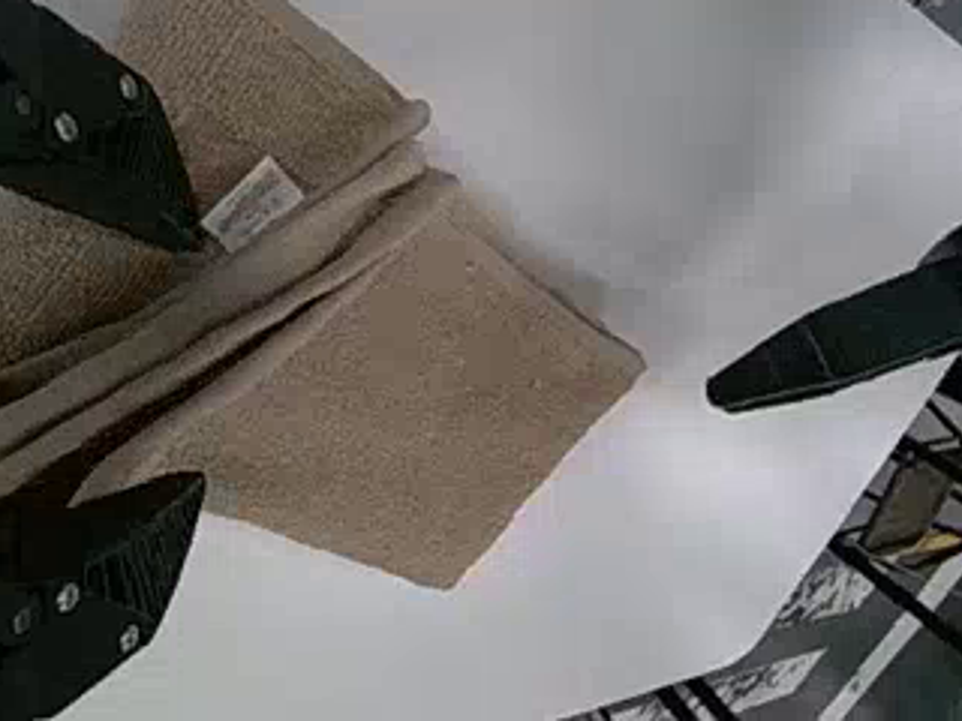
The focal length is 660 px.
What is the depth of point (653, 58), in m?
0.296
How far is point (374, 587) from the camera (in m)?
0.385
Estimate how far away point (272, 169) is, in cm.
23.4
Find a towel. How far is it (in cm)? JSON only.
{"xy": [440, 392], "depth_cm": 31.3}
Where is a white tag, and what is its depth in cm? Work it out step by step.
Location: (254, 202)
Opposite edges: (215, 239), (287, 176)
Span in the image = √((287 − 215)² + (239 − 176)²) = 96 px
Actual span ≈ 3.5 cm
Distance from the camera = focal length × actual span / span in the image = 660 × 3.5 / 96 = 24.1 cm
